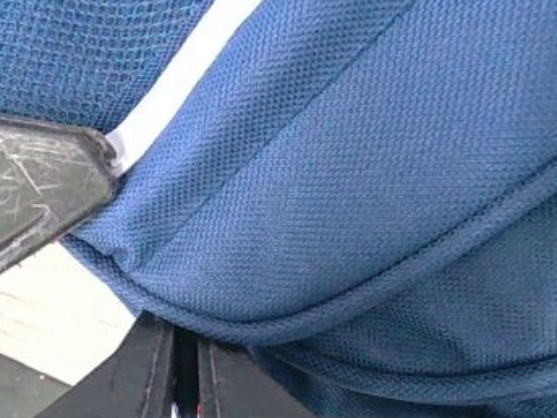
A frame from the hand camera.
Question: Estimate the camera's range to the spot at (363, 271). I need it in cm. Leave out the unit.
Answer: 12.2

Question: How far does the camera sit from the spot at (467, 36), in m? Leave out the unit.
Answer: 0.110

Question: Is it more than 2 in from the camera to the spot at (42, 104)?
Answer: Yes.

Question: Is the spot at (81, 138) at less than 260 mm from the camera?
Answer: Yes.

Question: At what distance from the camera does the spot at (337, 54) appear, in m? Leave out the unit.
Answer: 0.114

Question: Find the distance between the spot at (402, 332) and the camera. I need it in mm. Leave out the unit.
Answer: 130

